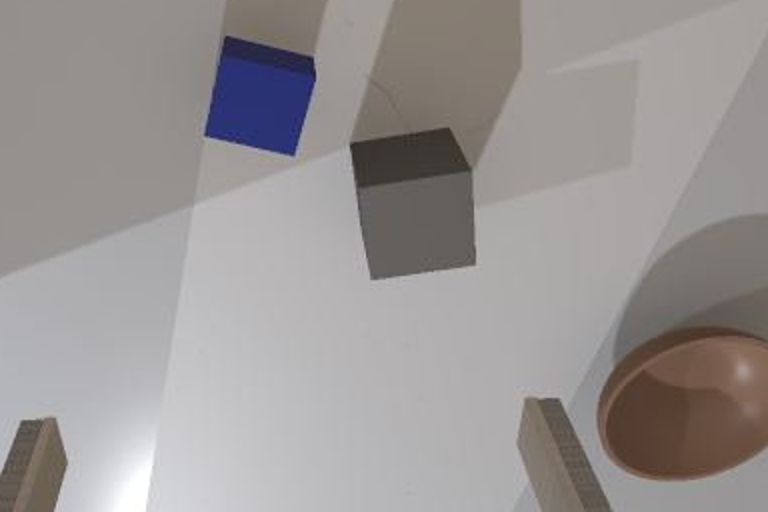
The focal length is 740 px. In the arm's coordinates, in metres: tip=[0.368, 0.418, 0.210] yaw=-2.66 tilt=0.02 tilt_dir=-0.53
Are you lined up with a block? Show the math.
Block: at (261, 97)
Spot straight below the gripper: (283, 116)
Offset right in the picture ≈ -0.007 m
Offset up in the picture ≈ 0.007 m
Picture right, in the arm's axes = (cos(yaw), sin(yaw)) = (cos(-2.66), sin(-2.66)) = (-0.886, -0.463)
Picture up, in the arm's axes = (-sin(yaw), cos(yaw)) = (0.463, -0.886)
Move = offset right · picture right + offset up · picture up = -0.007 · (-0.886, -0.463) + 0.007 · (0.463, -0.886) = (0.009, -0.003) m
Target = tip + move = (0.368, 0.418) + (0.009, -0.003) = (0.377, 0.415) m
Distance to move = √(0.009² + (-0.003)²) = 0.009 m
Lined up (within 0.02 m)? 0.009 < 0.02, so yes
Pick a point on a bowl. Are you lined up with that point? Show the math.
Bowl: at (697, 403)
Spot straight below the gripper: (283, 116)
Offset right in the picture ≈ 0.202 m
Offset up in the picture ≈ -0.166 m
Picture right, in the arm's axes = (cos(yaw), sin(yaw)) = (cos(-2.66), sin(-2.66)) = (-0.886, -0.463)
Picture up, in the arm's axes = (-sin(yaw), cos(yaw)) = (0.463, -0.886)
Move = offset right · picture right + offset up · picture up = 0.202 · (-0.886, -0.463) + (-0.166) · (0.463, -0.886) = (-0.256, 0.054) m
Target = tip + move = (0.368, 0.418) + (-0.256, 0.054) = (0.112, 0.472) m
Distance to move = √((-0.256)² + 0.054²) = 0.262 m
Lined up (within 0.02 m)? 0.262 ≥ 0.02, so no
